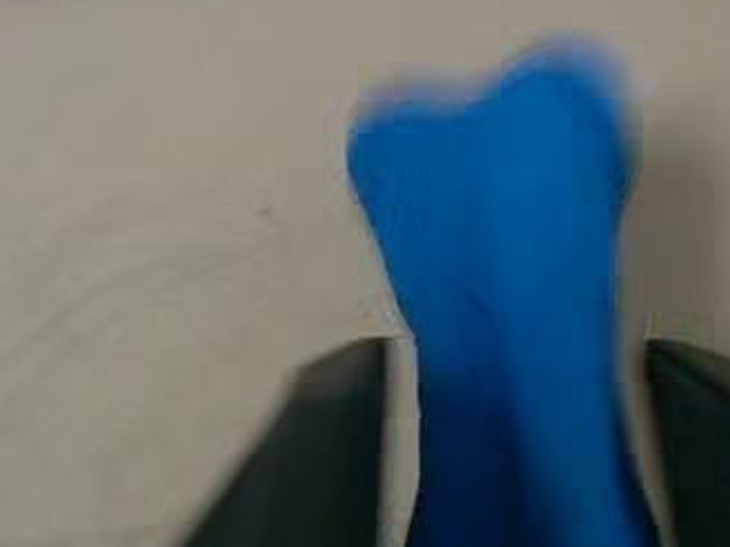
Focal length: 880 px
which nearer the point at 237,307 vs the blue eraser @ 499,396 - the blue eraser @ 499,396
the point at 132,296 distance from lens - 0.15 m
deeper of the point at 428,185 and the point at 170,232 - the point at 170,232
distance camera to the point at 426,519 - 0.09 m
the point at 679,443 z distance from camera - 0.09 m
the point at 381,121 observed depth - 0.10 m
